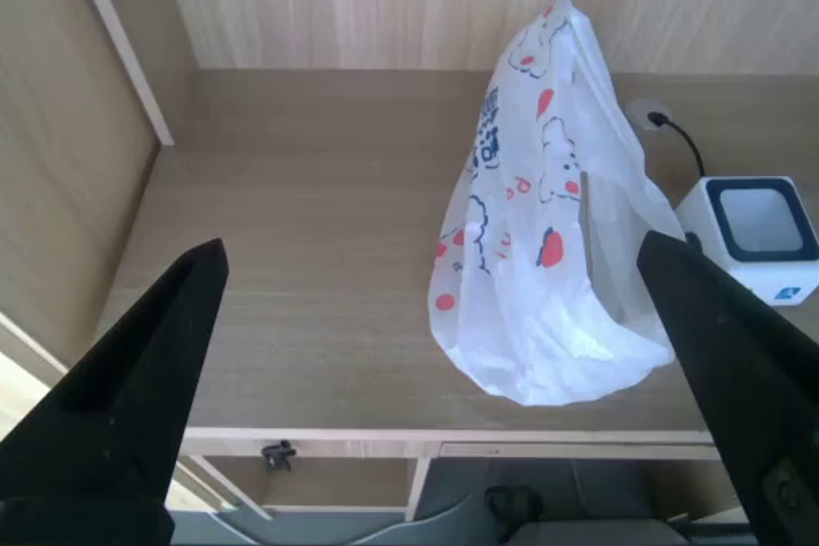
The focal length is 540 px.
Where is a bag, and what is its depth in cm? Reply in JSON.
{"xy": [551, 333], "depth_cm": 38.3}
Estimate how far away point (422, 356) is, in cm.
47.7
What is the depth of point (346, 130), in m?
0.639
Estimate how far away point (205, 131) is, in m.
0.633
